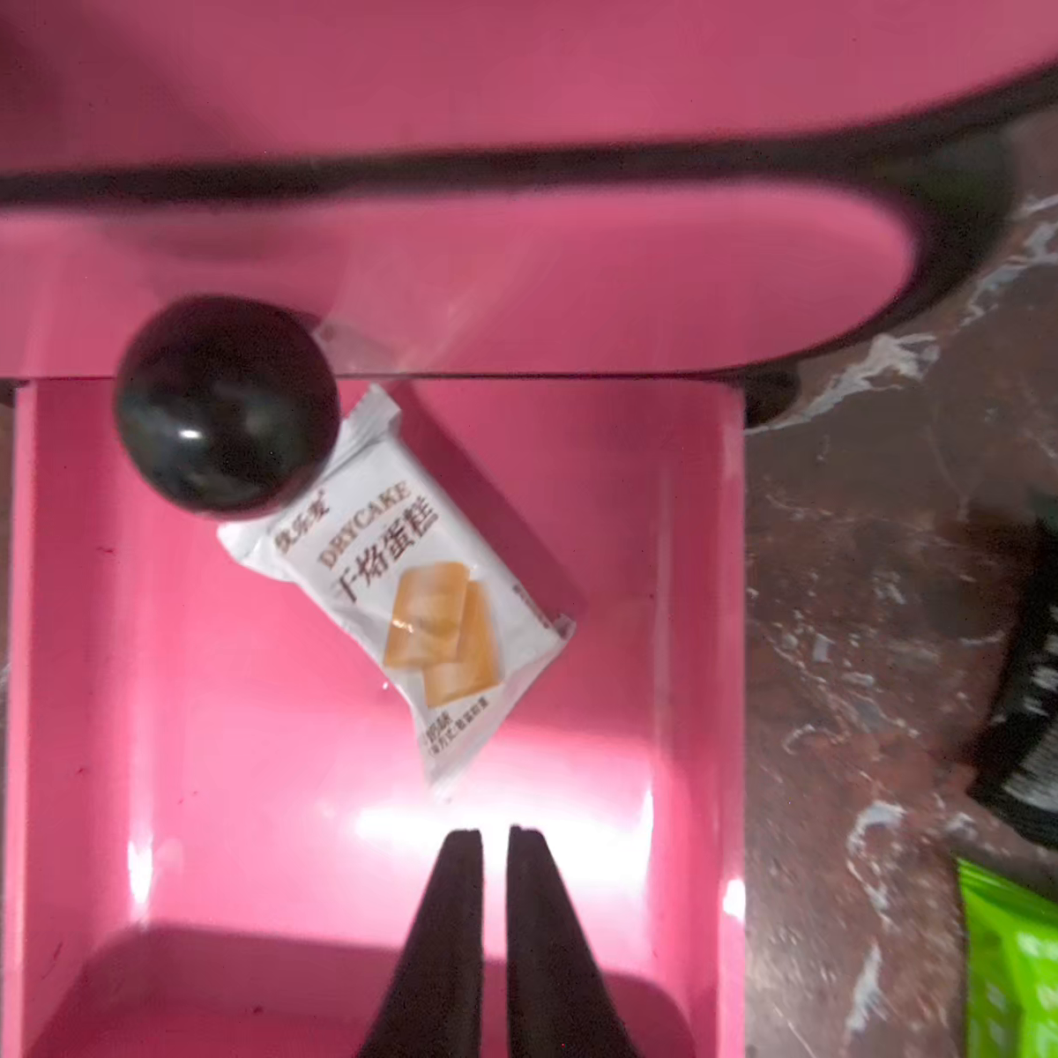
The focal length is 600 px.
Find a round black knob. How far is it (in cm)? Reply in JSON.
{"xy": [226, 380], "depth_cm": 7.5}
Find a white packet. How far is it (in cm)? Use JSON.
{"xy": [373, 541], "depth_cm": 14.3}
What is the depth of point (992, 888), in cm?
14.6
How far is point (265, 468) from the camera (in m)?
0.081
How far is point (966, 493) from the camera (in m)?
0.161
